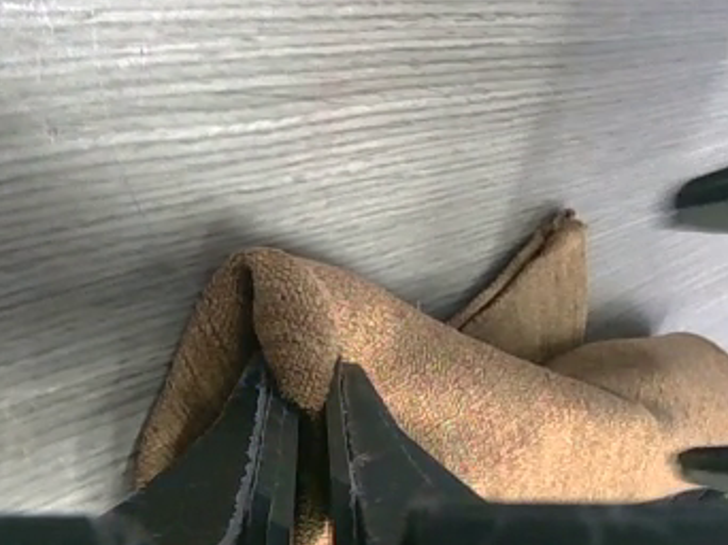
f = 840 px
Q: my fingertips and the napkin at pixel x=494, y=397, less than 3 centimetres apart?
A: no
